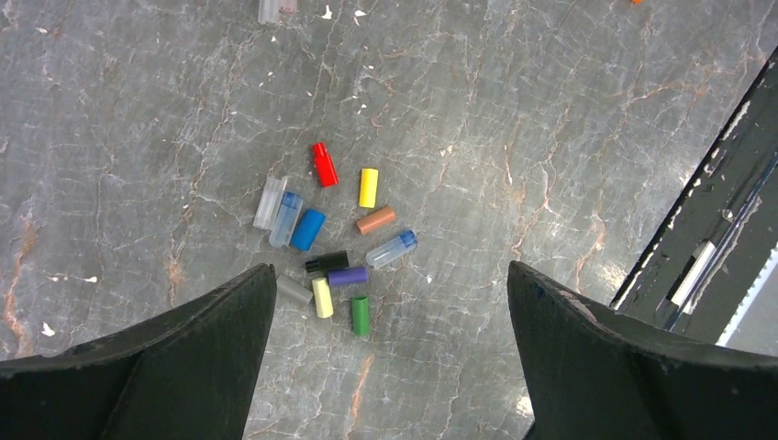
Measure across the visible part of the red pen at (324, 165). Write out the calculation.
Real span ~ 3.4 cm
Endpoints: (317, 143), (331, 186)
Apparent span = sqrt((331 - 317)**2 + (186 - 143)**2) = 45 px
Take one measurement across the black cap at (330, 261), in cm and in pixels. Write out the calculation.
Real span ~ 3.2 cm
Endpoints: (306, 265), (346, 259)
Apparent span = sqrt((346 - 306)**2 + (265 - 259)**2) = 40 px
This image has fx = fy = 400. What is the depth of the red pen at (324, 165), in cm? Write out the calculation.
Depth = focal length * real span / apparent span = 400 * 3.4 / 45 = 30.2 cm
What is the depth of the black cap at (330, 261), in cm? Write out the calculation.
Depth = focal length * real span / apparent span = 400 * 3.2 / 40 = 32.0 cm
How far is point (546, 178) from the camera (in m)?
0.347
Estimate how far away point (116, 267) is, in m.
0.292
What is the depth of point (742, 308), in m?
0.390
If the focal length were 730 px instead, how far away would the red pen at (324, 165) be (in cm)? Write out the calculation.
Depth = focal length * real span / apparent span = 730 * 3.4 / 45 = 55.2 cm
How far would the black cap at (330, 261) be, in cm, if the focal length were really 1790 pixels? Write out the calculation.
Depth = focal length * real span / apparent span = 1790 * 3.2 / 40 = 143.2 cm
